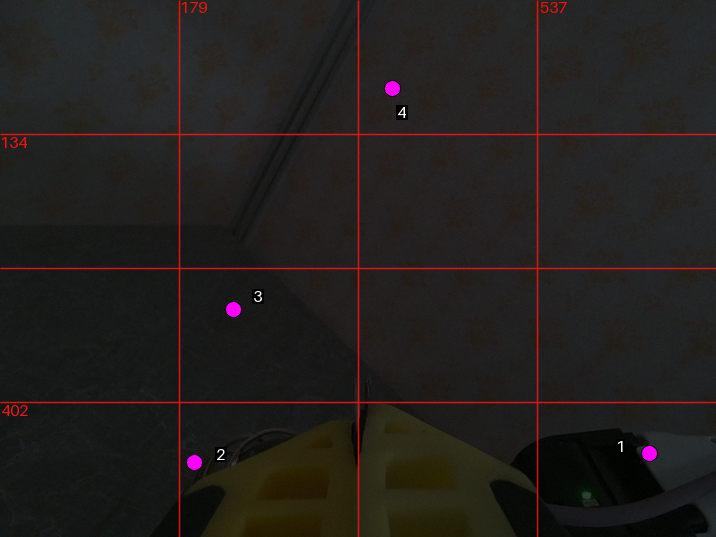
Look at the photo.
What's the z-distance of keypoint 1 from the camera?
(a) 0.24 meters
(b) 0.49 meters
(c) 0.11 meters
(a)
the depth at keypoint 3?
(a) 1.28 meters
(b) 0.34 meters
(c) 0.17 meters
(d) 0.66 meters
(d)
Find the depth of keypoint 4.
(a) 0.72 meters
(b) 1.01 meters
(a)
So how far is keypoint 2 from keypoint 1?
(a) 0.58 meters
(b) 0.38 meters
(b)
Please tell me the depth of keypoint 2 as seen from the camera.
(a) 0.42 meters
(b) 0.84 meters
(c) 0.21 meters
(a)
